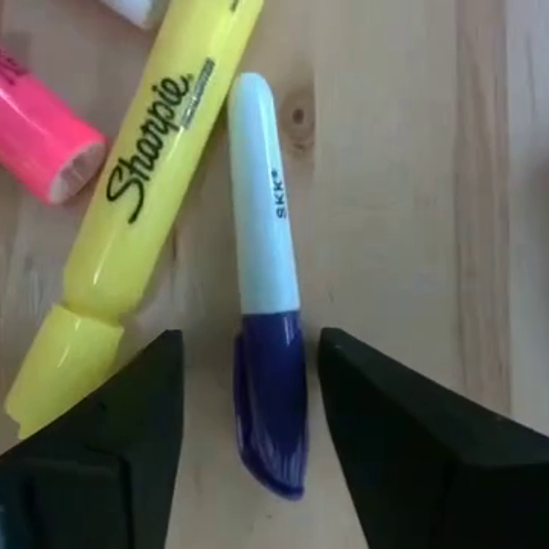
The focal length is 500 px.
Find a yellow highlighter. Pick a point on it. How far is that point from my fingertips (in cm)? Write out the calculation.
Where the fingertips would meet: pixel (260, 357), depth ≈ 10.9 cm
Yellow highlighter: pixel (133, 189), depth ≈ 9.1 cm
Forward = object depth - fingertip depth = 9.1 - 10.9 = -1.8 cm
Right of the fingertips ≈ -2.5 cm
Down from the fingertips ≈ -3.4 cm
Distance = √(forward² + right² + down²) = √((-1.8)² + (-2.5)² + (-3.4)²) = 4.6 cm
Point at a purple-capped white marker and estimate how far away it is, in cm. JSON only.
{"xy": [266, 366], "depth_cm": 9.5}
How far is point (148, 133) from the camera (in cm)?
9.1
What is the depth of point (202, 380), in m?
0.105
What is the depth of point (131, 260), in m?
0.093
